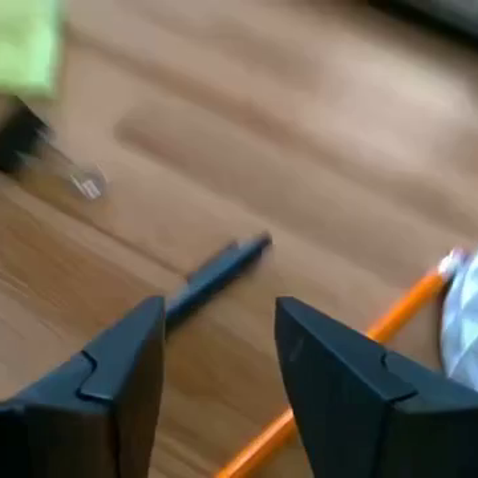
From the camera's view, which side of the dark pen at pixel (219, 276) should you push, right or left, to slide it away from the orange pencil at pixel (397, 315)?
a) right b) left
a
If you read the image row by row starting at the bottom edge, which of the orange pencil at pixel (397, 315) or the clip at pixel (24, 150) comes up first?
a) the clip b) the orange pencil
b
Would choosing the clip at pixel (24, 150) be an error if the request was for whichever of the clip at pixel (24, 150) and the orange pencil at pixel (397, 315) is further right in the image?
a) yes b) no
a
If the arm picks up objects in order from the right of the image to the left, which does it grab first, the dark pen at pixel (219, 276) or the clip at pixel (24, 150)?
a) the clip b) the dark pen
b
